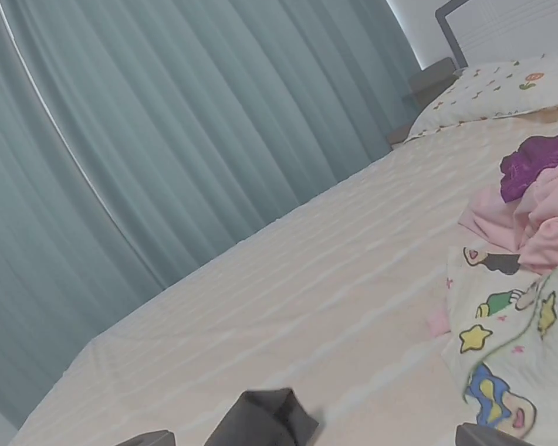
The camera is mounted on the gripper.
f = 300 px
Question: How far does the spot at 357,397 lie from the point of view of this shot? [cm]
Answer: approximately 19.0 cm

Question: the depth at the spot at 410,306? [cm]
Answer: approximately 25.4 cm

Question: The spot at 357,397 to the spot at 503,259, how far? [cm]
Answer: approximately 15.3 cm

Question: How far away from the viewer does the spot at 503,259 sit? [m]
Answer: approximately 0.191 m

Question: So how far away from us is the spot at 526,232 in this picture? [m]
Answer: approximately 0.200 m

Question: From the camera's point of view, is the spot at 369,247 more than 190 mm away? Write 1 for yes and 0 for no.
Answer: 1

